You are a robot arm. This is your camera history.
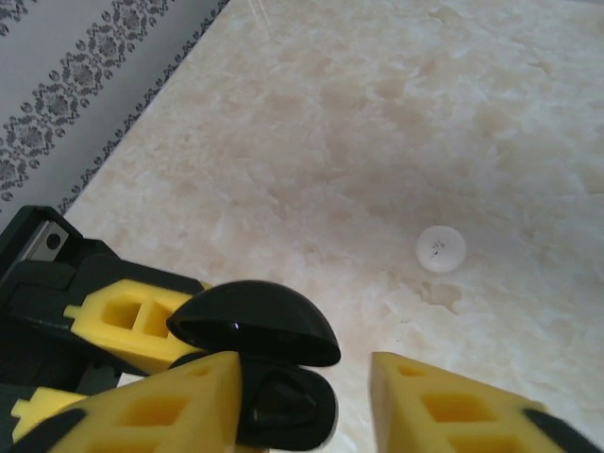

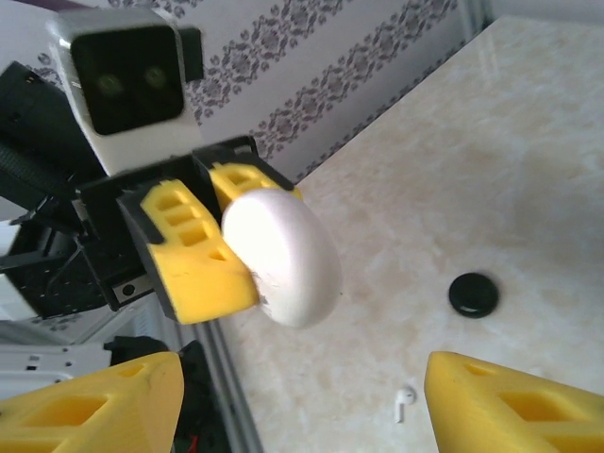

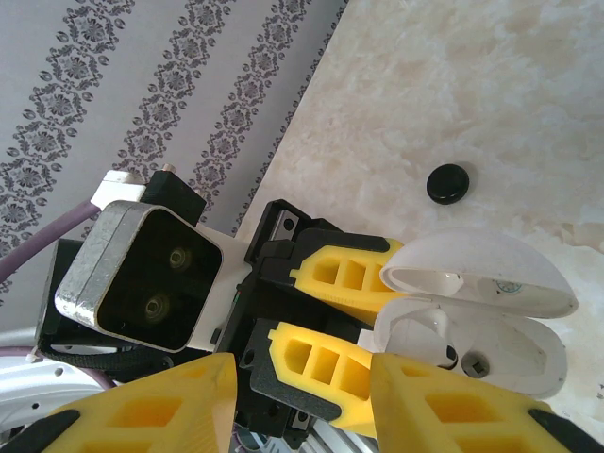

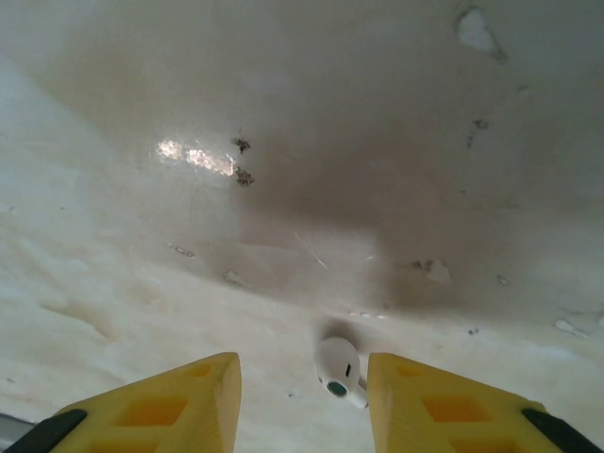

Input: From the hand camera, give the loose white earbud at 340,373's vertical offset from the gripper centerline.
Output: Looks like 7 millimetres down.
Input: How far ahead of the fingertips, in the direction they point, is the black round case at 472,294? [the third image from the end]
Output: About 242 millimetres.
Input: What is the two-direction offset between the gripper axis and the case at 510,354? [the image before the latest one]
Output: Move 53 millimetres to the right and 2 millimetres up to align with the case at 510,354.
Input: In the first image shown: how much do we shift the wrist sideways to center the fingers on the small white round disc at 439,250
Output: About 138 millimetres to the right.
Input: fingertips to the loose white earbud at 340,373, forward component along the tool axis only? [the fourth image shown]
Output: Roughly 5 millimetres.
